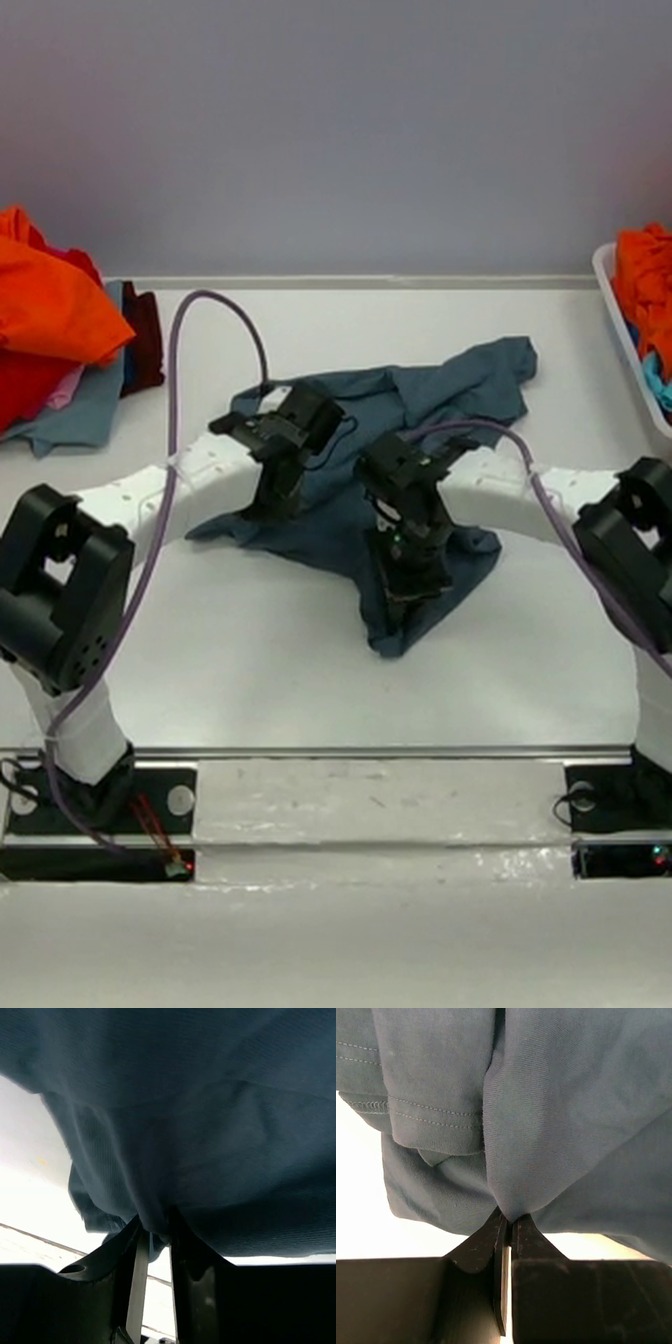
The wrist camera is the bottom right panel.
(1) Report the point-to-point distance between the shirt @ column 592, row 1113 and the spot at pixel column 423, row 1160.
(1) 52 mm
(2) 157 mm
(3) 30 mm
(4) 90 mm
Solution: 4
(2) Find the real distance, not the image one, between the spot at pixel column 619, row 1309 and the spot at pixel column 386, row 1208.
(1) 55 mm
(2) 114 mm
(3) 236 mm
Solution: 3
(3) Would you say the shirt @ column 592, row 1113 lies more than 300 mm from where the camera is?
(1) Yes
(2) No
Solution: 2
